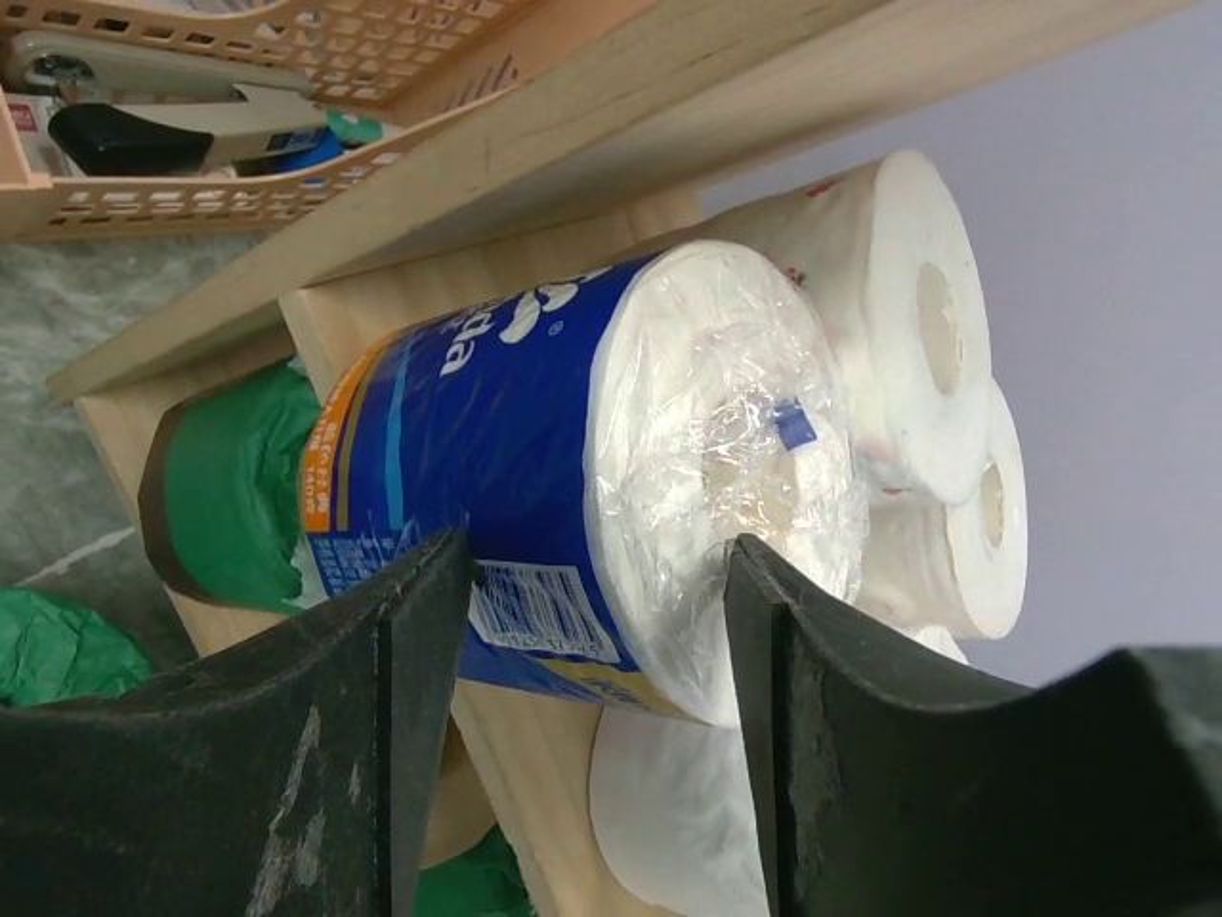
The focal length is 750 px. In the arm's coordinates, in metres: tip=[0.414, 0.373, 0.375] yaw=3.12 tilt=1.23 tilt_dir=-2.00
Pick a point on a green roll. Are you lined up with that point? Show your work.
Green roll: at (230, 497)
Going straight down, the gripper lands at: (609, 538)
Error right in the picture ≈ 0.000 m
Error up in the picture ≈ 0.021 m
Picture right, in the arm's axes = (cos(yaw), sin(yaw)) = (cos(3.12), sin(3.12)) = (-1.000, 0.022)
Picture up, in the arm's axes = (-sin(yaw), cos(yaw)) = (-0.022, -1.000)
Move = error right × picture right + error up × picture up = 0.000 × (-1.000, 0.022) + 0.021 × (-0.022, -1.000) = (0.000, -0.021) m
Goal = tip + move = (0.414, 0.373) + (0.000, -0.021) = (0.414, 0.352) m
Distance to move = √(0.000² + (-0.021)²) = 0.021 m
Lined up (within 0.02 m)? 0.021 ≥ 0.02, so no
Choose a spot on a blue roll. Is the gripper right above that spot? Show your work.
Blue roll: at (554, 459)
Going straight down, the gripper lands at: (609, 538)
Error right in the picture ≈ -0.020 m
Error up in the picture ≈ 0.013 m
Picture right, in the arm's axes = (cos(yaw), sin(yaw)) = (cos(3.12), sin(3.12)) = (-1.000, 0.022)
Picture up, in the arm's axes = (-sin(yaw), cos(yaw)) = (-0.022, -1.000)
Move = error right × picture right + error up × picture up = -0.020 × (-1.000, 0.022) + 0.013 × (-0.022, -1.000) = (0.020, -0.013) m
Goal = tip + move = (0.414, 0.373) + (0.020, -0.013) = (0.434, 0.360) m
Distance to move = √(0.020² + (-0.013)²) = 0.024 m
Lined up (within 0.02 m)? 0.024 ≥ 0.02, so no
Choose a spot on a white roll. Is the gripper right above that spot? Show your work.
White roll: at (669, 822)
Going straight down, the gripper lands at: (609, 538)
Error right in the picture ≈ 0.088 m
Error up in the picture ≈ -0.085 m
Picture right, in the arm's axes = (cos(yaw), sin(yaw)) = (cos(3.12), sin(3.12)) = (-1.000, 0.022)
Picture up, in the arm's axes = (-sin(yaw), cos(yaw)) = (-0.022, -1.000)
Move = error right × picture right + error up × picture up = 0.088 × (-1.000, 0.022) + (-0.085) × (-0.022, -1.000) = (-0.086, 0.087) m
Goal = tip + move = (0.414, 0.373) + (-0.086, 0.087) = (0.328, 0.460) m
Distance to move = √((-0.086)² + 0.087²) = 0.122 m
Lined up (within 0.02 m)? 0.122 ≥ 0.02, so no
